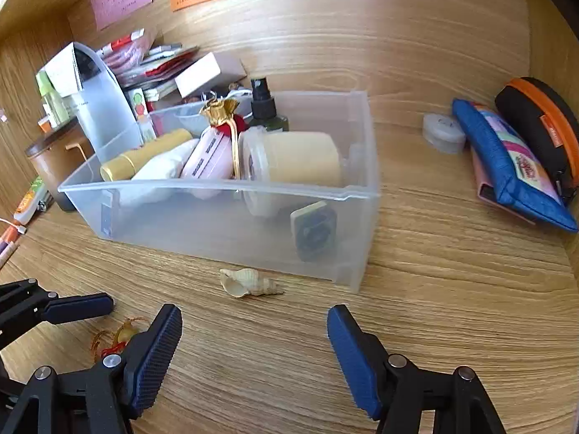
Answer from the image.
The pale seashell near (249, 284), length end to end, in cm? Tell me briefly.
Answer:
It comes to about 3.5 centimeters.
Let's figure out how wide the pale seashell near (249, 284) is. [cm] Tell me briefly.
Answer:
It measures about 1.7 centimeters.
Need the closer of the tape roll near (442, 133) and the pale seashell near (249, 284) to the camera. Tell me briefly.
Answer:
Looks like the pale seashell.
